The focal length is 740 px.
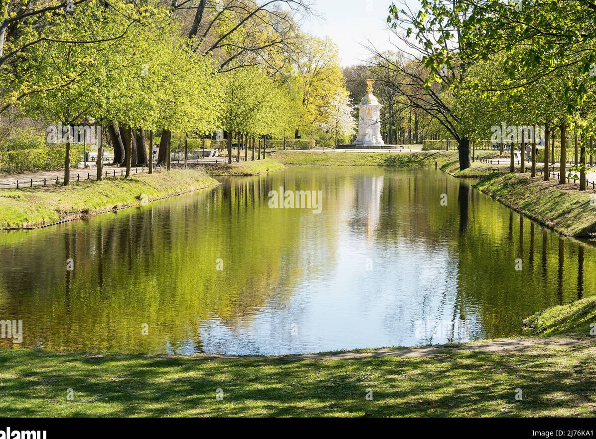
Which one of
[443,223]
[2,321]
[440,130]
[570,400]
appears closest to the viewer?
[570,400]

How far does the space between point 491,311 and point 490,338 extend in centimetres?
240

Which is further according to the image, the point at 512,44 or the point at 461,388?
the point at 512,44

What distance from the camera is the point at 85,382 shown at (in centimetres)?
995

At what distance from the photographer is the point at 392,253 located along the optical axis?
80.8 ft

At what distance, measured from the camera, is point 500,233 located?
29609 millimetres

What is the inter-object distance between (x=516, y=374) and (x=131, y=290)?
11.0 meters

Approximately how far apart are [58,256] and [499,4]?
50.5 ft

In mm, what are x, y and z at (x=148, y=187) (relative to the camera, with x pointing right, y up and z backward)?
(-8580, 1813, -42163)

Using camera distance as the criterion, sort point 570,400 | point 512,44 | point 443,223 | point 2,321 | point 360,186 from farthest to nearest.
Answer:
1. point 360,186
2. point 443,223
3. point 2,321
4. point 512,44
5. point 570,400

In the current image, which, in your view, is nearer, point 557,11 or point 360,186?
point 557,11

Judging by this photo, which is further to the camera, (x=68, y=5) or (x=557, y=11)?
(x=68, y=5)

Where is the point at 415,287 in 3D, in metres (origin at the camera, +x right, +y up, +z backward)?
(3.10, -1.77, -19.35)

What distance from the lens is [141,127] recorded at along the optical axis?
4212cm

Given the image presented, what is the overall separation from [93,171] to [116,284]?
1163 inches

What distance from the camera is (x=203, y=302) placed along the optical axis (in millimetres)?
17231

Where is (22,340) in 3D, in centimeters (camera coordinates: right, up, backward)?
(-513, -226, -1366)

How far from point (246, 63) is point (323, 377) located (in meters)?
68.8

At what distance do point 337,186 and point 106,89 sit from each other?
23.1 m

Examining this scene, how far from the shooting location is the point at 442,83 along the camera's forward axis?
14065 millimetres

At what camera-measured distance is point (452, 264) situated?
2262cm

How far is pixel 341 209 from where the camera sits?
3814 centimetres

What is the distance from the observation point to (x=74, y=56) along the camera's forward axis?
3434cm
